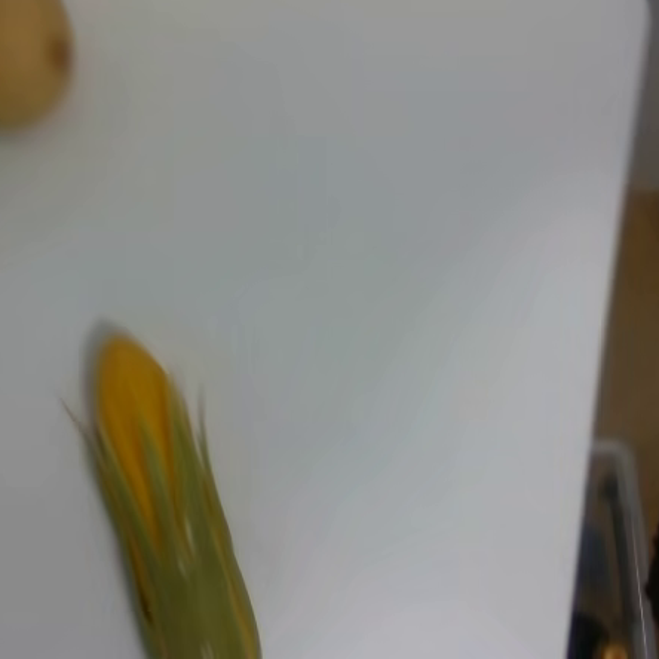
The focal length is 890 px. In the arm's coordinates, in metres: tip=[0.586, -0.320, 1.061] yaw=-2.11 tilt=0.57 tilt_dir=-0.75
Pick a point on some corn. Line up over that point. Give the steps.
Corn: at (165, 509)
Going straight down, the gripper lands at: (190, 479)
Offset right in the image ≈ -0.011 m
Offset up in the image ≈ -0.013 m
Image right, in the arm's axes = (cos(yaw), sin(yaw)) = (cos(-2.11), sin(-2.11)) = (-0.513, -0.858)
Image up, in the arm's axes = (-sin(yaw), cos(yaw)) = (0.858, -0.513)
Move = offset right × image right + offset up × image up = -0.011 × (-0.513, -0.858) + (-0.013) × (0.858, -0.513) = (-0.006, 0.016) m
New position = tip + move = (0.586, -0.320) + (-0.006, 0.016) = (0.580, -0.304) m
Distance to move = √((-0.006)² + 0.016²) = 0.017 m
Already lined up (within 0.02 m)? 0.017 < 0.02, so yes
